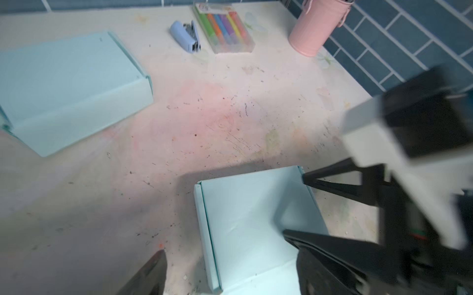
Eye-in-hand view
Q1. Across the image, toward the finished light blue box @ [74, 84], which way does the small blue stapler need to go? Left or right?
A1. left

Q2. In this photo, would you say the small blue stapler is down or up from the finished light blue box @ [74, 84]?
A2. up

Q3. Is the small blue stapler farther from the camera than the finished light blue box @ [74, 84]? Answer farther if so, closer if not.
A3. farther

